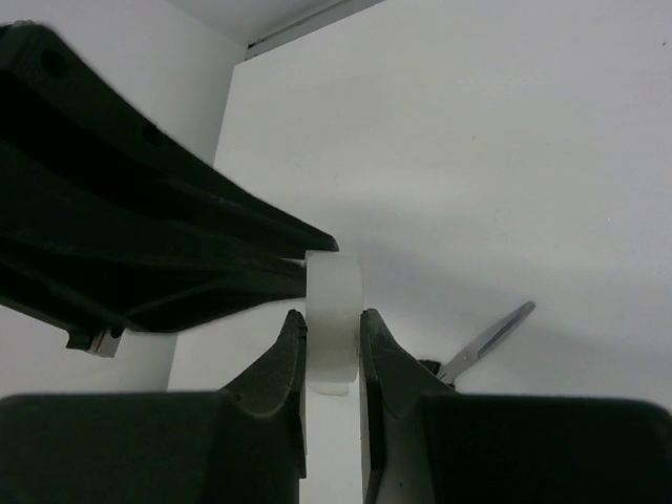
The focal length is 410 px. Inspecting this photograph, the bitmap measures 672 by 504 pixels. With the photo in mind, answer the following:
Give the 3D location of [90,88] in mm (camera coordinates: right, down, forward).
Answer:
(-75, -50, 122)

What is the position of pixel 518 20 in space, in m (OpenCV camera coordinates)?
(0.155, -0.205, 0.358)

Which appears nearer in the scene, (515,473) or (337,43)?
(515,473)

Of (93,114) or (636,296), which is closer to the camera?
(93,114)

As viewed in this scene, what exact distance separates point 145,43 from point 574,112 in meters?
0.73

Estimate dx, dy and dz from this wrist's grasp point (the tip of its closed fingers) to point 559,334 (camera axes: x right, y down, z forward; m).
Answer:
(0.159, 0.034, 0.146)

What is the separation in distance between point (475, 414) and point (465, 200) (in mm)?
354

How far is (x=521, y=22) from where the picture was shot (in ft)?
1.17

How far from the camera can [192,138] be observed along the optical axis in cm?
81.0

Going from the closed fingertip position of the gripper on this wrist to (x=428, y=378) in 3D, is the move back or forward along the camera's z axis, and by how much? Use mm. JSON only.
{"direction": "back", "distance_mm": 63}

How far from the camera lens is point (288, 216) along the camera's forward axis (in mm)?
157

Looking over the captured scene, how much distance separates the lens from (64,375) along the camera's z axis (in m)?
0.71

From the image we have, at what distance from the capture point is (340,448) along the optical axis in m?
0.42

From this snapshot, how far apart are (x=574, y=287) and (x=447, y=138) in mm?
179

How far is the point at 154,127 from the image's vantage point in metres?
0.14

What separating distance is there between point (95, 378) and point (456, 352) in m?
0.69

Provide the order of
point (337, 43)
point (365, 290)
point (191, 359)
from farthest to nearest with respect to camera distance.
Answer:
point (191, 359), point (337, 43), point (365, 290)

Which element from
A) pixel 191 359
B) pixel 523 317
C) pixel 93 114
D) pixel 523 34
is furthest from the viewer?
pixel 191 359

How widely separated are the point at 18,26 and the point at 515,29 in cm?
37.0

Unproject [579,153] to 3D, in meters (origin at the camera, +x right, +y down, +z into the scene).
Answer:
(0.177, -0.075, 0.304)

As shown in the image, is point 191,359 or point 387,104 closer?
point 387,104

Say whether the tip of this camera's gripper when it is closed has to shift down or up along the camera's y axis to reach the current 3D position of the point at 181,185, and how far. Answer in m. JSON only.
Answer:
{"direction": "up", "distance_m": 0.047}

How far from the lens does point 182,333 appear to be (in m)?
0.73

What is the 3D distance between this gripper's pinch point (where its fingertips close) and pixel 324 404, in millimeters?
333

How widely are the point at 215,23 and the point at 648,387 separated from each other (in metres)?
0.86

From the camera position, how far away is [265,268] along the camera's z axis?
142mm

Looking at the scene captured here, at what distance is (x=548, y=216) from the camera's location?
313mm
